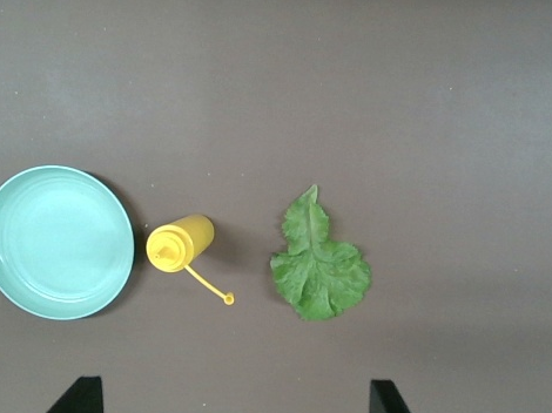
Input: If a vertical crop line were drawn between the yellow squeeze bottle at (181,244) and the green lettuce leaf at (320,268), which side, left or right, should you keep to retain the yellow squeeze bottle at (181,244)?
Output: left
Input: On a mirror-reversed display of this view, which side of the yellow squeeze bottle at (181,244) would the green lettuce leaf at (320,268) show up on, right or left?
Output: left
